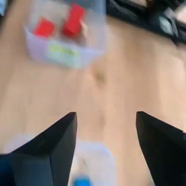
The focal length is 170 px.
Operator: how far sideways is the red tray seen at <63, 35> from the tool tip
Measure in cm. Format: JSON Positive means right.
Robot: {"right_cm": -6.6}
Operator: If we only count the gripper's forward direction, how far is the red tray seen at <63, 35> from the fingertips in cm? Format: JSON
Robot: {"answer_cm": 28.6}
